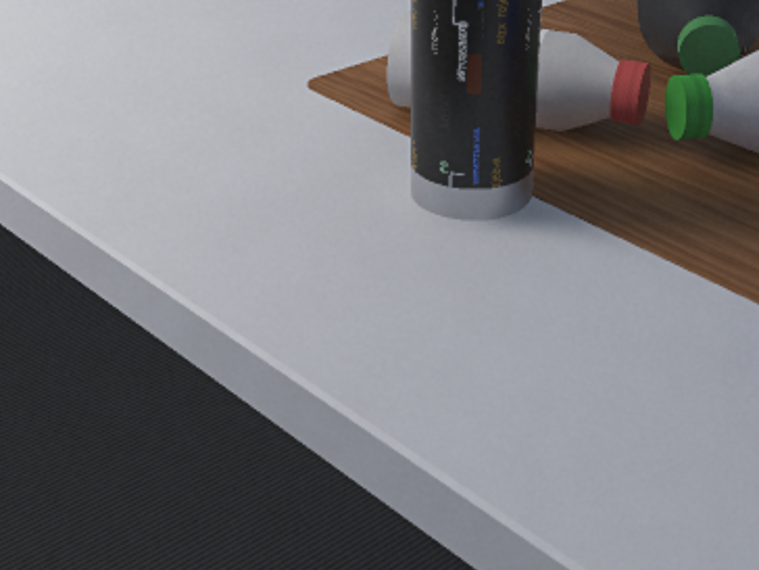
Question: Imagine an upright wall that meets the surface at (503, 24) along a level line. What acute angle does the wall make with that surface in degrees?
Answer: ~0°.

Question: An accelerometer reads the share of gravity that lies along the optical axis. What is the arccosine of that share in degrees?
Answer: ~59°.

